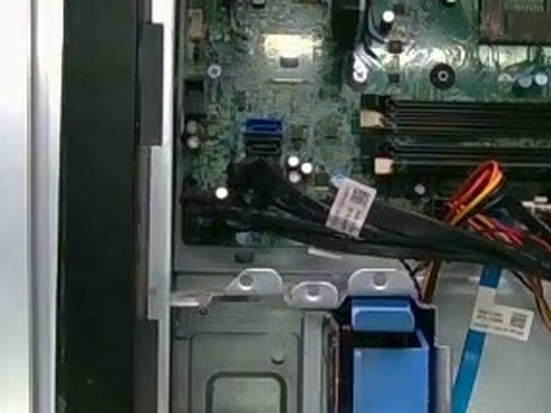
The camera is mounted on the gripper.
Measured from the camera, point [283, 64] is 0.353 m away.
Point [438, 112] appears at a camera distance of 0.343 m.
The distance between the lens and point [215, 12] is 0.358 m.
